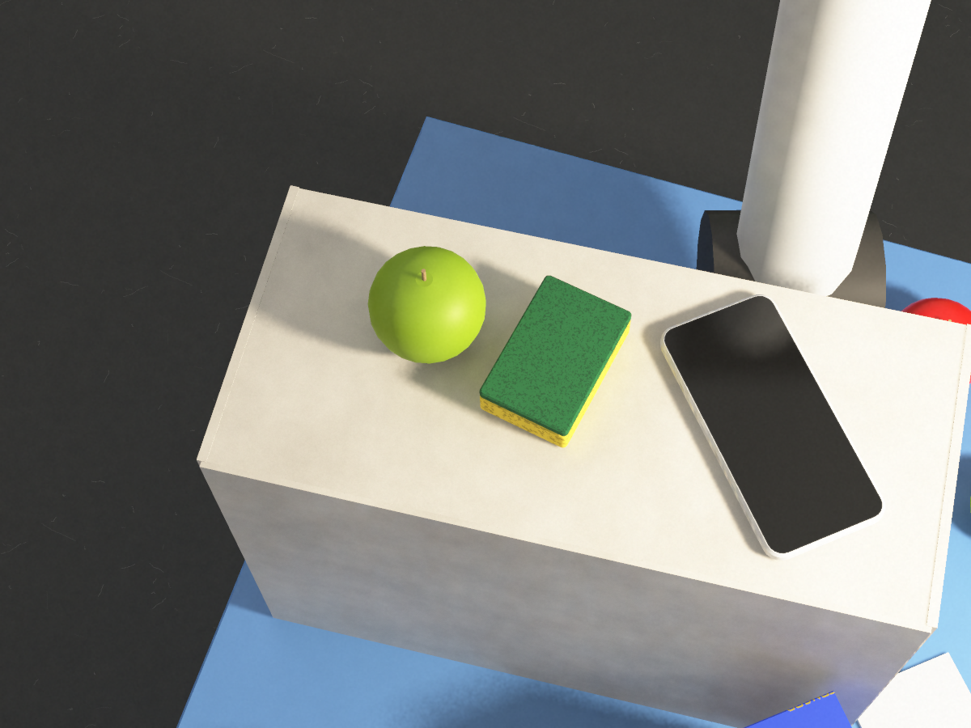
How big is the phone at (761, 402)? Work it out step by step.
Actual span ≈ 15.5 cm
Endpoints: (714, 310), (831, 540)
Span in the image = √((831 − 714)² + (540 − 310)²) = 258 px
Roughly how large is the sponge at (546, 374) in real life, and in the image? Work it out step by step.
Actual span ≈ 9.1 cm
Endpoints: (518, 426), (591, 293)
Span in the image = √((591 − 518)² + (426 − 293)²) = 152 px
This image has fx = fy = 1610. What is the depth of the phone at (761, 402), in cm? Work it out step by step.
Distance from the camera = focal length × actual span ÷ span in the image = 1610 × 15.5 ÷ 258 = 96.7 cm
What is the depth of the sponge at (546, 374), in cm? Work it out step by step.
Distance from the camera = focal length × actual span ÷ span in the image = 1610 × 9.1 ÷ 152 = 96.4 cm
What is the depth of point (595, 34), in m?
2.33
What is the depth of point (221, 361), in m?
2.12
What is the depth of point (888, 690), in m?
1.19
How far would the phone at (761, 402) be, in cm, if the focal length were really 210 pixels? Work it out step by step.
Distance from the camera = focal length × actual span ÷ span in the image = 210 × 15.5 ÷ 258 = 12.6 cm
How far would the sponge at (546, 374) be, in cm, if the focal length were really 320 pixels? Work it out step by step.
Distance from the camera = focal length × actual span ÷ span in the image = 320 × 9.1 ÷ 152 = 19.2 cm
